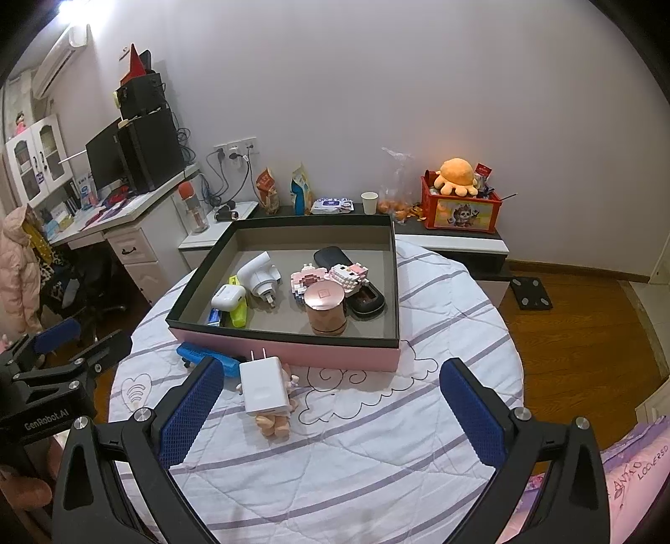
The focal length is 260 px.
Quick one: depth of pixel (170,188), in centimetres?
Pixel (170,188) lies at roughly 98.4 centimetres from the camera.
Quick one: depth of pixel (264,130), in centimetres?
Pixel (264,130) lies at roughly 102.8 centimetres from the camera.
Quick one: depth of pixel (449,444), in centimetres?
Pixel (449,444) lies at roughly 19.5 centimetres from the camera.
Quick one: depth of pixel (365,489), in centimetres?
Pixel (365,489) lies at roughly 17.7 centimetres from the camera.
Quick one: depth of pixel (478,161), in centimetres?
Pixel (478,161) lies at roughly 95.1 centimetres from the camera.
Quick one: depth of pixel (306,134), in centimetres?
Pixel (306,134) lies at roughly 102.1 centimetres from the camera.
